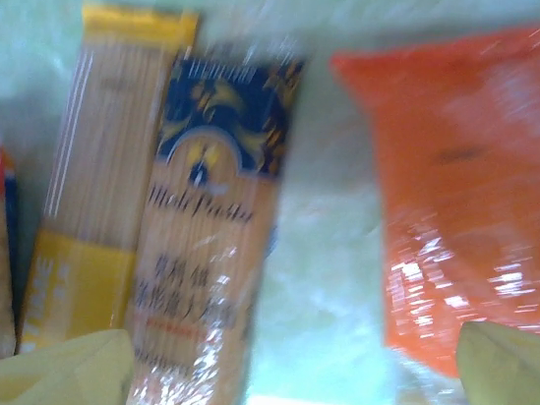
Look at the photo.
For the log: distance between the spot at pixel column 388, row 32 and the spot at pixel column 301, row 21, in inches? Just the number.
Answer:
2.1
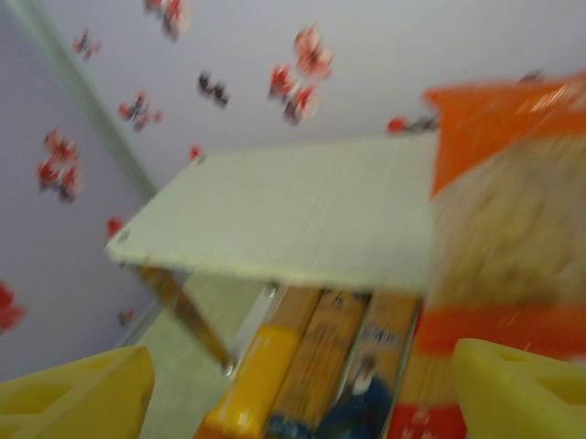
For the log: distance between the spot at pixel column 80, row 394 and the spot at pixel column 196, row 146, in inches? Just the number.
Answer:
27.8
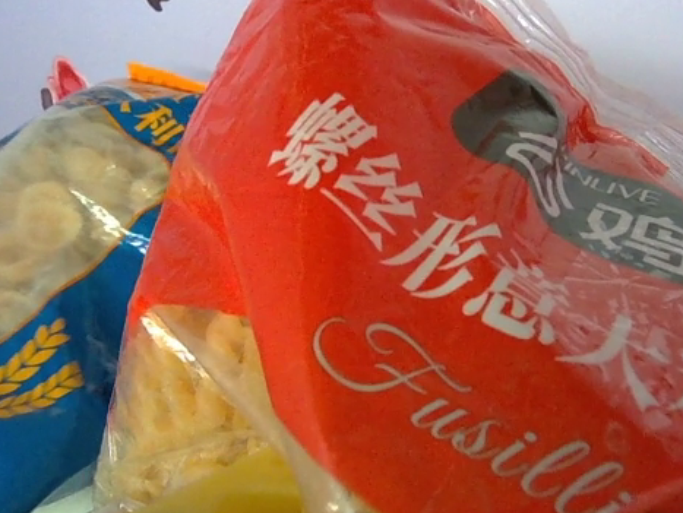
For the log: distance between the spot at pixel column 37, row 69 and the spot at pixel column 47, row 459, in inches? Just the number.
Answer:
20.0
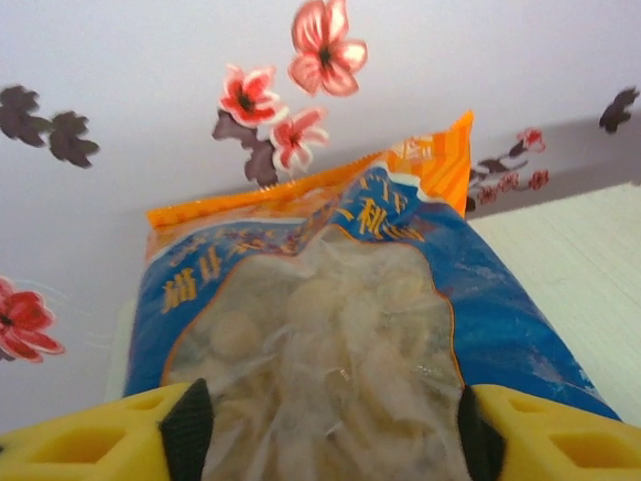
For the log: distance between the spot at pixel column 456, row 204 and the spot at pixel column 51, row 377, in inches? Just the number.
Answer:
17.4
